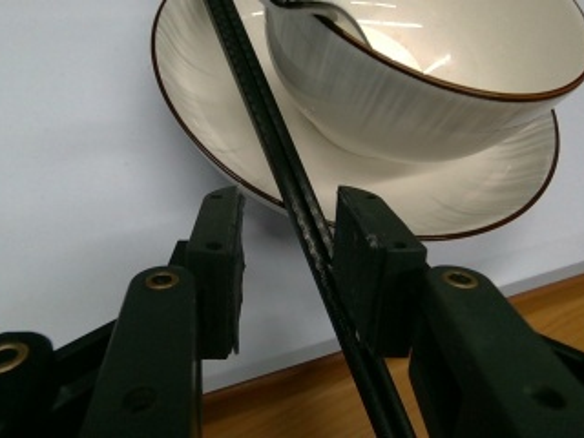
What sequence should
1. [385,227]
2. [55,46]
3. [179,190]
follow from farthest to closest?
[55,46] → [179,190] → [385,227]

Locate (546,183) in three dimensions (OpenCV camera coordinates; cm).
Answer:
(9.8, -1.4, 15.9)

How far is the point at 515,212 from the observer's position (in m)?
0.147

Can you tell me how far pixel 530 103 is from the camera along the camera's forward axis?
0.373ft

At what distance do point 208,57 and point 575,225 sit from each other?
0.191m

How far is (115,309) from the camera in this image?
12.7cm

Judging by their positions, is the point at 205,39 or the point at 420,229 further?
the point at 205,39

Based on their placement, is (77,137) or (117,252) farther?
(77,137)

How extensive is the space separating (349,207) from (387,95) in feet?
0.140

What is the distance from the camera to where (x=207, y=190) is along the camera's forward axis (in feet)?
0.517

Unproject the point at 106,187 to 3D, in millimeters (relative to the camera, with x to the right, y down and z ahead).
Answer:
(-71, -12, 147)

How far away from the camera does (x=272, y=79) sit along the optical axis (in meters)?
0.190

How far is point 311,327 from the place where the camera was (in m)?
0.141

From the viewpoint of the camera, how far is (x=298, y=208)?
102 millimetres

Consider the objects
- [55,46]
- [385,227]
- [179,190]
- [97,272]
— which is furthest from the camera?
[55,46]

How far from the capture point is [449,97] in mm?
109

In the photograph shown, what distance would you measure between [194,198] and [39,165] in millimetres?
61

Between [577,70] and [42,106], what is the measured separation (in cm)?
19.7

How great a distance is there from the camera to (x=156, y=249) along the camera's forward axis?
0.139 meters

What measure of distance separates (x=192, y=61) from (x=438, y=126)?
0.358ft

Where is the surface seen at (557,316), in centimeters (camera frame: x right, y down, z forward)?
(10.4, 3.9, 16.3)

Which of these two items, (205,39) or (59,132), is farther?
(205,39)

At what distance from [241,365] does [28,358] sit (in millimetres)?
81
